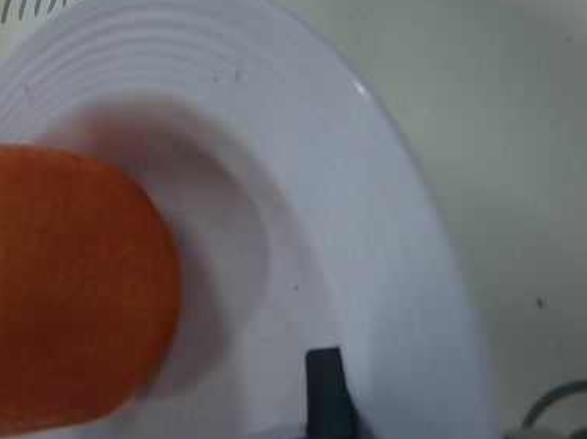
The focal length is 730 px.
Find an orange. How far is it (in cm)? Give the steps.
Position in the image: (18, 297)
Edge pixels: (16, 145), (16, 433)
Apparent span = 433 − 145 = 288 px
Actual span ≈ 6.7 cm
Depth = focal length × actual span ÷ apparent span = 730 × 6.7 ÷ 288 = 17.0 cm
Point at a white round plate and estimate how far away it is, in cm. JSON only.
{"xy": [283, 179], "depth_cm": 14.0}
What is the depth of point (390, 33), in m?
0.20
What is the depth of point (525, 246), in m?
0.17
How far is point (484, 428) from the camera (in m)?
0.11
